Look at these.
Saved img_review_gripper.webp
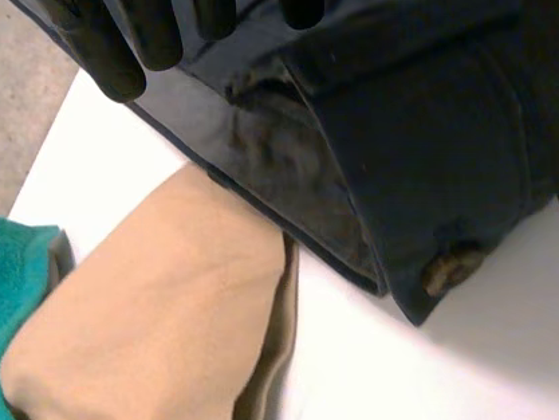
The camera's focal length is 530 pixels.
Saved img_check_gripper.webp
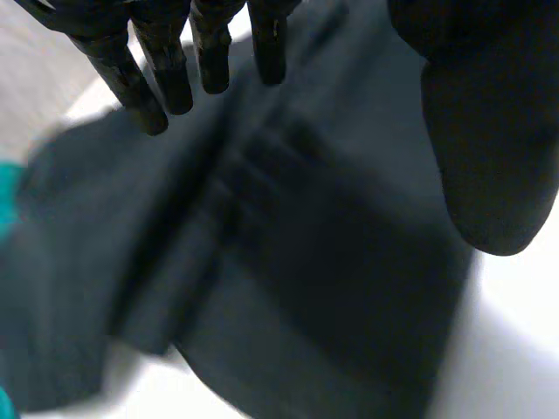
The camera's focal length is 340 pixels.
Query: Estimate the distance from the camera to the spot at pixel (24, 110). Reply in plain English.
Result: Roughly 62.2 centimeters from the viewpoint.
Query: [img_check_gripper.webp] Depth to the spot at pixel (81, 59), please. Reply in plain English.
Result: Roughly 64.8 centimeters.
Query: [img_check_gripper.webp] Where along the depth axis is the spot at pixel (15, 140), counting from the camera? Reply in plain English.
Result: Somewhere near 63.0 centimeters.
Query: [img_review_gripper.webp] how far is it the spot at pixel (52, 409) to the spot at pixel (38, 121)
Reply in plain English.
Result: My estimate is 47.3 centimeters.
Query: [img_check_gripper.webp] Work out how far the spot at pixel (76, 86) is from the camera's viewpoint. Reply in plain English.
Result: I'd estimate 65.9 centimeters.
